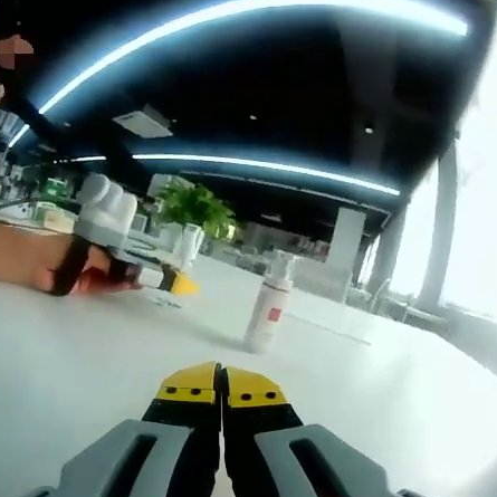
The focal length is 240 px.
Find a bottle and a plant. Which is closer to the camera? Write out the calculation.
Bottle: pixel (276, 288), depth ≈ 26.1 cm
Plant: pixel (197, 206), depth ≈ 92.4 cm
Comparison: 26.1 < 92.4
Closer: bottle
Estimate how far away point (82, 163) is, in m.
4.491
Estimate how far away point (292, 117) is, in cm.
268.1
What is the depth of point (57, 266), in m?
0.218
